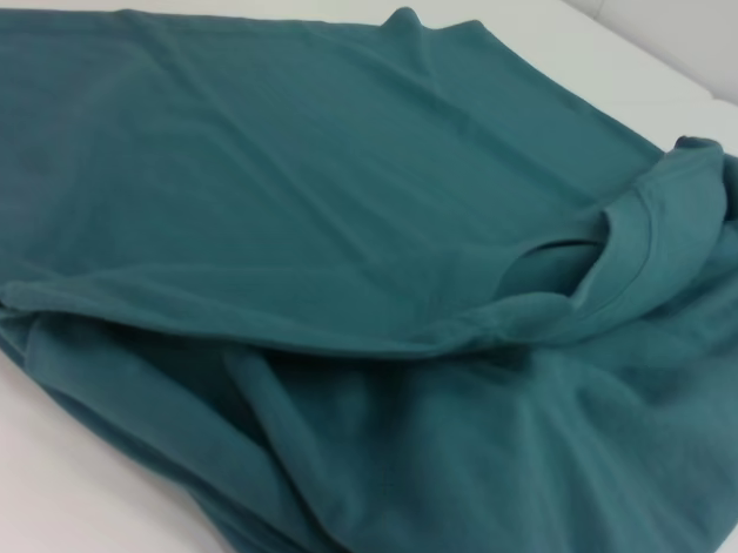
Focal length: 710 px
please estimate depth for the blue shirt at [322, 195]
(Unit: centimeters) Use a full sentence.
The distance from the camera to the blue shirt at [322, 195] is 35.4 cm.
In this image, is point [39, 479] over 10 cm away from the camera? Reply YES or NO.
YES
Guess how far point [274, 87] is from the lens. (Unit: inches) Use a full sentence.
Looking through the camera, point [274, 87] is about 17.0 in away.
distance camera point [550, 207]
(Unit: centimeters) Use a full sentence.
Seen from the camera, point [550, 207] lies at a depth of 42.0 cm.
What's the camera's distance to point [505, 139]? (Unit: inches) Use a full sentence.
From the viewpoint of this photo, point [505, 139] is 18.8 in away.
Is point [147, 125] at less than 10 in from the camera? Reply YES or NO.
NO
